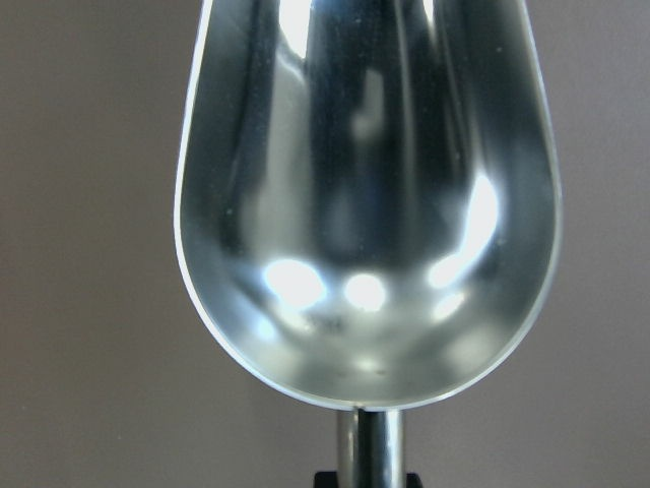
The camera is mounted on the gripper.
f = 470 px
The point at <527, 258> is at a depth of 12 centimeters.
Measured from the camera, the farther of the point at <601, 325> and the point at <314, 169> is the point at <601, 325>.
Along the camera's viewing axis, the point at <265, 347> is 11 centimeters out.
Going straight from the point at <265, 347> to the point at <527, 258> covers 7 centimeters.
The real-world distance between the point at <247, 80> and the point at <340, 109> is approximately 2 centimeters.
